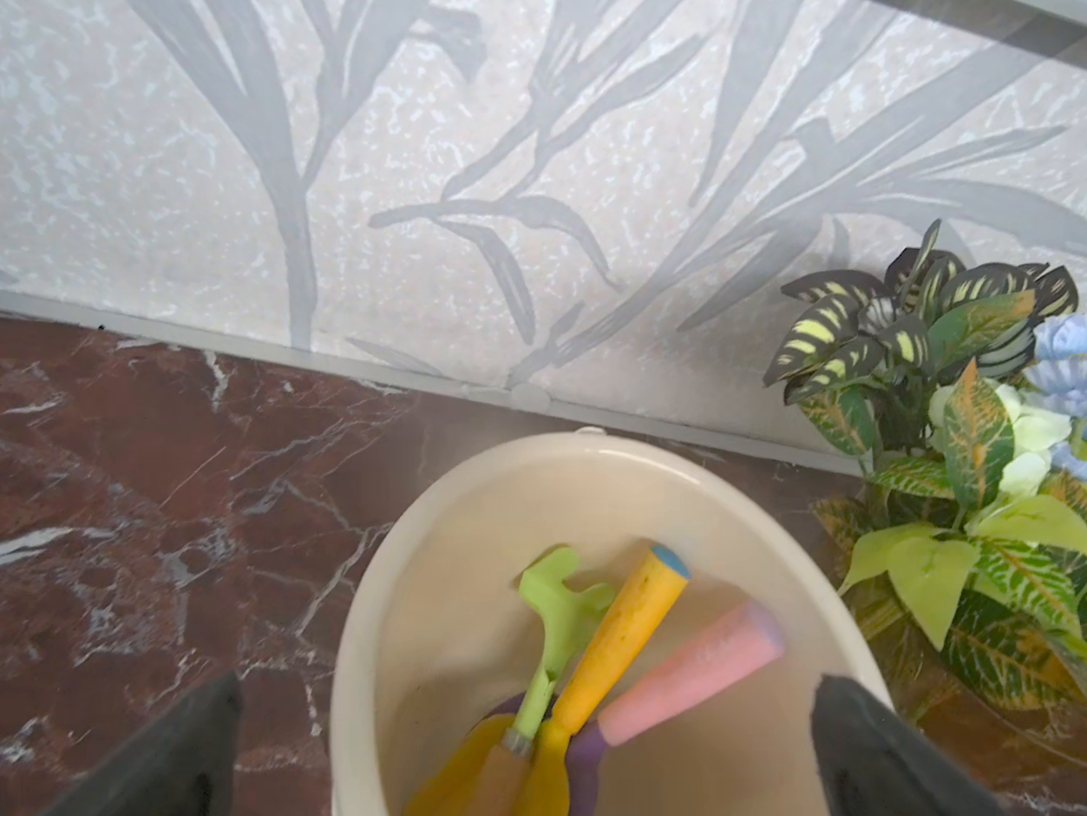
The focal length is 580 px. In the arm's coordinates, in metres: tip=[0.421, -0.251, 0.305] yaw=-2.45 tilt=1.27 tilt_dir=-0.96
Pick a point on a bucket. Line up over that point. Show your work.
Bucket: at (593, 446)
Going straight down, the gripper lands: below the image
Gap right in the image ≈ 0.066 m
Gap up in the image ≈ 0.153 m
Image right, in the arm's axes = (cos(yaw), sin(yaw)) = (cos(-2.45), sin(-2.45)) = (-0.770, -0.638)
Image up, in the arm's axes = (-sin(yaw), cos(yaw)) = (0.638, -0.770)
Move = gap right · image right + gap up · image up = 0.066 · (-0.770, -0.638) + 0.153 · (0.638, -0.770) = (0.047, -0.160) m
New position = tip + move = (0.421, -0.251) + (0.047, -0.160) = (0.468, -0.411) m
Distance to move = √(0.047² + (-0.160)²) = 0.167 m
Lined up already (within 0.02 m)? 0.167 ≥ 0.02, so no
